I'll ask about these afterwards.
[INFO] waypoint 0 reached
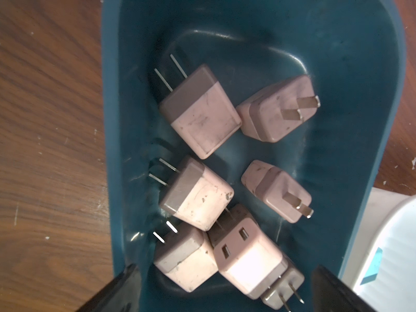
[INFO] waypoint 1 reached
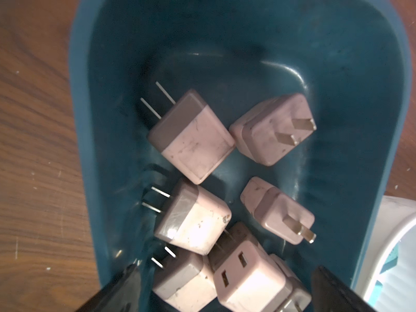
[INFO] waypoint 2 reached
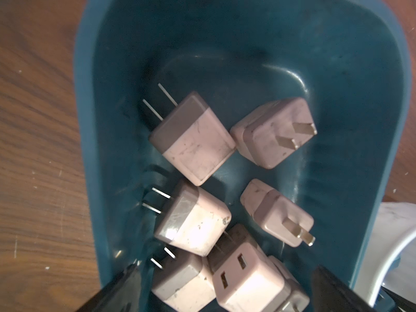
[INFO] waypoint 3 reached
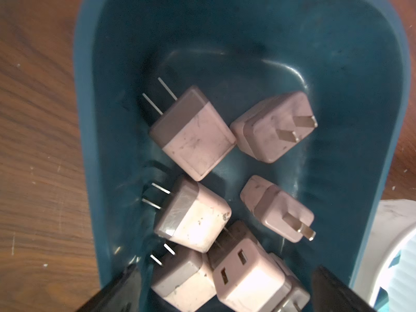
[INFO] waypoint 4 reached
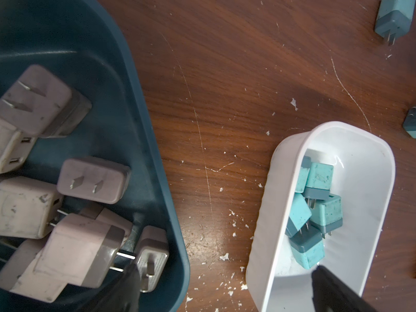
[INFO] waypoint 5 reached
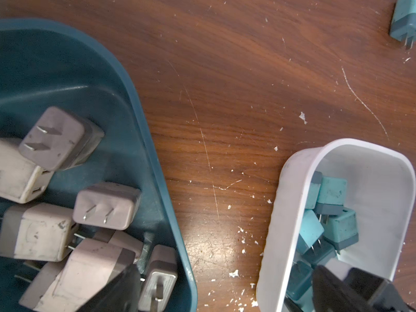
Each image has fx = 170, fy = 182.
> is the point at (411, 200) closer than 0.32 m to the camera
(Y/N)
Y
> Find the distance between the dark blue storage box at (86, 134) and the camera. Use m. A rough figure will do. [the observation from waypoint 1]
0.07 m
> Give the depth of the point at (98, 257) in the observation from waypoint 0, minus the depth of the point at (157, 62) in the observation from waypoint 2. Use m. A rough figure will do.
0.04 m
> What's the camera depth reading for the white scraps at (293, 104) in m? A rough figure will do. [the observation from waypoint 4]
0.23 m
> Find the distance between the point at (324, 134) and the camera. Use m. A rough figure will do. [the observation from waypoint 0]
0.15 m
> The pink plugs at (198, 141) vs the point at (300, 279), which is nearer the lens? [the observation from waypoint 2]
the pink plugs at (198, 141)
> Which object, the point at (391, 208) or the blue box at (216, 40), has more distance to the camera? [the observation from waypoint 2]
the point at (391, 208)
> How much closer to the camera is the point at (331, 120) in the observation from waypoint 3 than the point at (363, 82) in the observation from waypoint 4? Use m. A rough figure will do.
0.13 m
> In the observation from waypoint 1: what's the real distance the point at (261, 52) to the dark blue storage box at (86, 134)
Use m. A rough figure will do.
0.12 m
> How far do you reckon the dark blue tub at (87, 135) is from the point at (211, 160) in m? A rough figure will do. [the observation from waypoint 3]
0.07 m
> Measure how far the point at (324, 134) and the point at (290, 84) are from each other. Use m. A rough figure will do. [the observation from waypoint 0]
0.07 m
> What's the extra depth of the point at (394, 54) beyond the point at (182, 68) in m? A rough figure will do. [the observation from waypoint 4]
0.08 m
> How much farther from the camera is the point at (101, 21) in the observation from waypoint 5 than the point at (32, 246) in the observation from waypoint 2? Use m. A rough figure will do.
0.04 m
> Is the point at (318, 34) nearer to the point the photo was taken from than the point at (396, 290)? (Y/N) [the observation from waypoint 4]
Y
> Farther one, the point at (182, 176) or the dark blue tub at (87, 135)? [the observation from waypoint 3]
the point at (182, 176)
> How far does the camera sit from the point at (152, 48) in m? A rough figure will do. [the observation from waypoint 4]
0.18 m
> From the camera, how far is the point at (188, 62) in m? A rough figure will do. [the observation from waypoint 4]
0.19 m
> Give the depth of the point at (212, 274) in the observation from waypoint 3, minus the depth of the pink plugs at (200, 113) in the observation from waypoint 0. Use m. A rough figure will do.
0.02 m
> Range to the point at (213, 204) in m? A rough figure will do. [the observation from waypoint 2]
0.12 m
